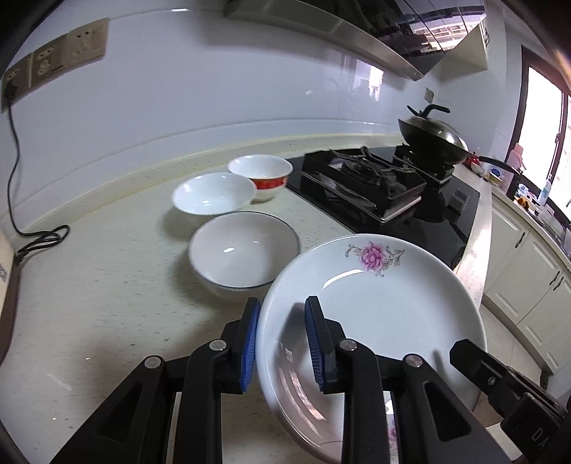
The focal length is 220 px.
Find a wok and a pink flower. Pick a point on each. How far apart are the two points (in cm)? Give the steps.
Wok: pixel (435, 139), depth: about 49.0 cm
Pink flower: pixel (371, 255), depth: about 15.3 cm
Offset in the image plane: about 52.1 cm
Depth offset = 49.0 - 15.3 = 33.7 cm
Distance = sqrt(offset in the image plane^2 + depth offset^2) = sqrt(52.1^2 + 33.7^2) = 62.0 cm
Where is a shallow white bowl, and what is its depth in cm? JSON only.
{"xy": [213, 193], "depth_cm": 31.7}
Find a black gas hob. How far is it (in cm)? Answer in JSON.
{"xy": [429, 210], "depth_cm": 40.3}
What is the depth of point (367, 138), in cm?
76.0
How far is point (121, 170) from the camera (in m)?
0.344
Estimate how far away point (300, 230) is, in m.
0.320
